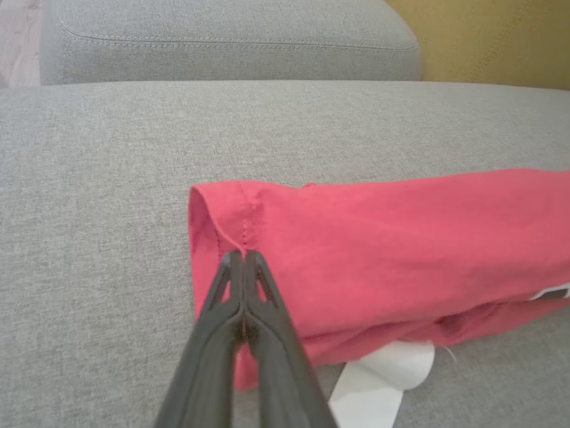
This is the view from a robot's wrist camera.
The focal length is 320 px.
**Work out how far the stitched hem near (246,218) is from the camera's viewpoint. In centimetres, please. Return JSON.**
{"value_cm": 12.0}

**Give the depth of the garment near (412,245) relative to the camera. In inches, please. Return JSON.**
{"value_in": 5.0}

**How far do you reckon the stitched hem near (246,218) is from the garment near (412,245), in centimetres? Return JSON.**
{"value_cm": 6.3}

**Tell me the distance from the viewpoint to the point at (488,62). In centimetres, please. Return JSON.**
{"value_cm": 53.5}

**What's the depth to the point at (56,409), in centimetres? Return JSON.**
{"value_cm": 9.6}

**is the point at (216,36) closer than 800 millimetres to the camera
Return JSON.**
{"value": true}

